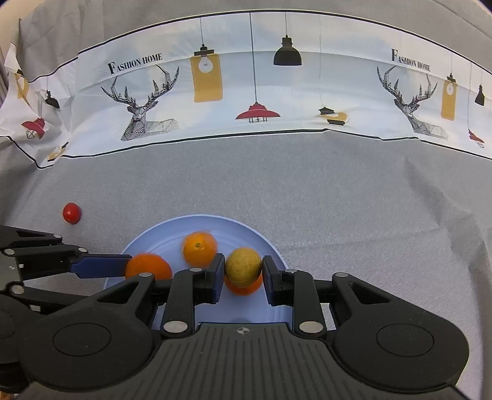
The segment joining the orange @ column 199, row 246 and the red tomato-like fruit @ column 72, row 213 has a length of 0.23 m.
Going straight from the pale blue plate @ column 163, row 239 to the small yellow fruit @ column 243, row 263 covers 0.15 m.
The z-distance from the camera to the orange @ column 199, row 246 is 0.22 m.
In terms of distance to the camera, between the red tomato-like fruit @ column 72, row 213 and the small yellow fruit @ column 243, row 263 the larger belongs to the red tomato-like fruit.
